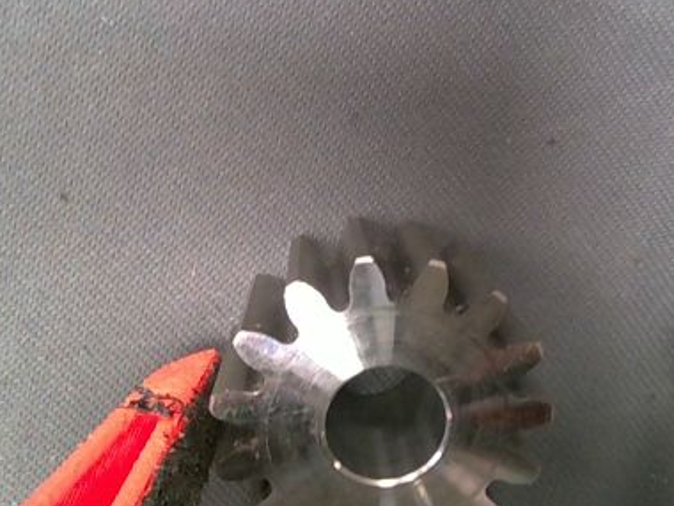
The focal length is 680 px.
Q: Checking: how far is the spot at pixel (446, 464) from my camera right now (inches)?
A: Its depth is about 3.2 inches.
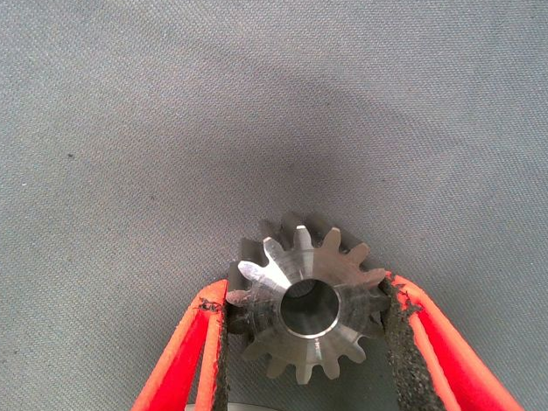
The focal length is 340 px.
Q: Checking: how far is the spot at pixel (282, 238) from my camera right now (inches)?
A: Its depth is about 3.6 inches.
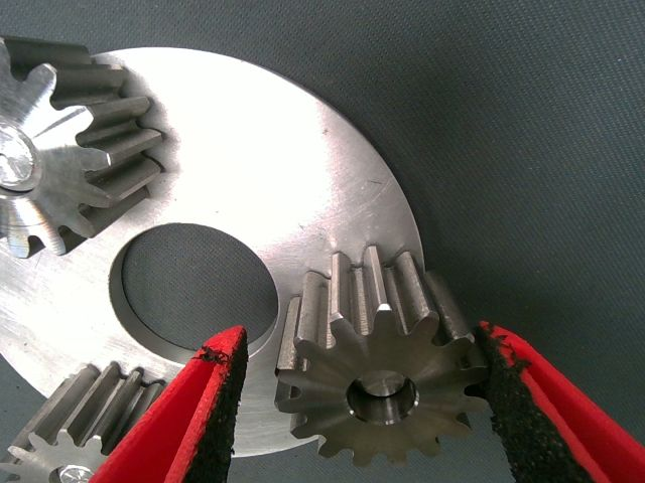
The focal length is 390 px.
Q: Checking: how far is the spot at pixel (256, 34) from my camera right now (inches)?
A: Its depth is about 3.5 inches.
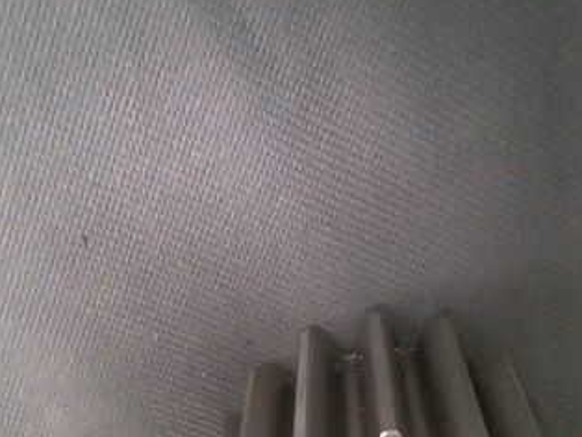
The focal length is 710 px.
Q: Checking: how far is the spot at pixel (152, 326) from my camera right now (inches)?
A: Its depth is about 3.8 inches.
